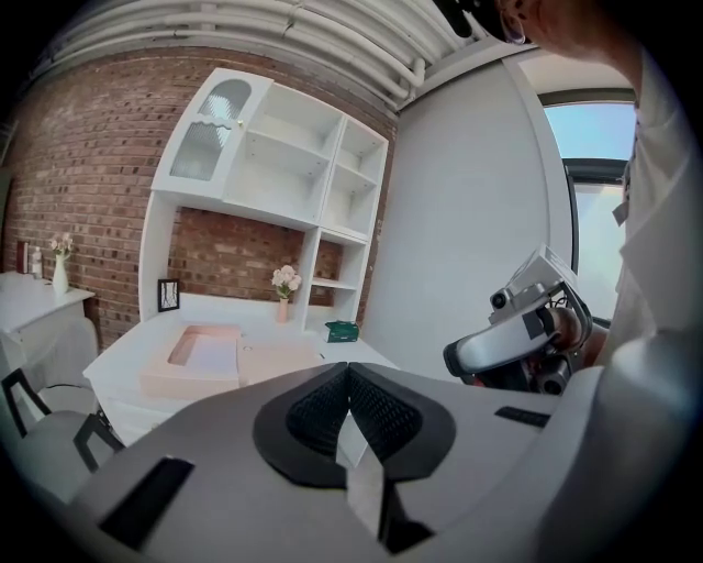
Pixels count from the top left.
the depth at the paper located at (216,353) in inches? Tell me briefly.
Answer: Looks like 16.7 inches.
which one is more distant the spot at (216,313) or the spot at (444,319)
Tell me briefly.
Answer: The spot at (444,319) is the more distant one.
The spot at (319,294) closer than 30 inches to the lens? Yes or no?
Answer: No
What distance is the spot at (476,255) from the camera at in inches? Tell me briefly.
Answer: The camera is 28.2 inches from the spot at (476,255).
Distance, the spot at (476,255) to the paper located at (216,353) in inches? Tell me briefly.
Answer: Around 45.8 inches.
